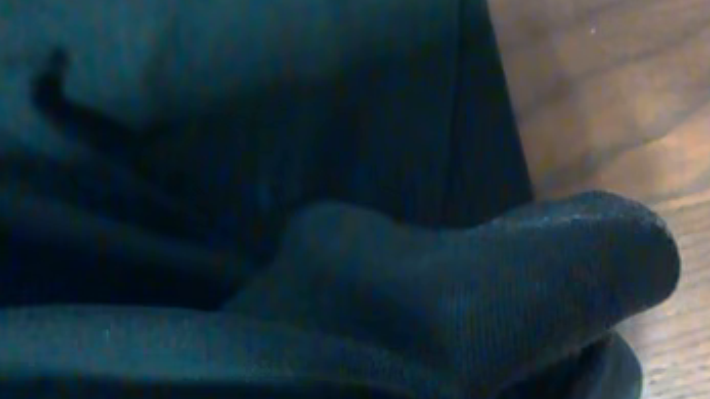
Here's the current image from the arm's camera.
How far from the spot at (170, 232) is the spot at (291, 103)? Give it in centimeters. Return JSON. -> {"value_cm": 5.6}
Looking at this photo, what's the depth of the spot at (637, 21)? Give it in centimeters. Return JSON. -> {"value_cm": 19.7}
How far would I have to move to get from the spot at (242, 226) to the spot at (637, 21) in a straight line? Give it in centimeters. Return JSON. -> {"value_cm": 14.0}
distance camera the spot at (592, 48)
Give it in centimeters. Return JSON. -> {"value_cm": 20.1}
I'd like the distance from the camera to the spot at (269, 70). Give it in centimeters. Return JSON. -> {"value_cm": 21.7}
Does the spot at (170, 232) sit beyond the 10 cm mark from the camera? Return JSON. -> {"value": true}
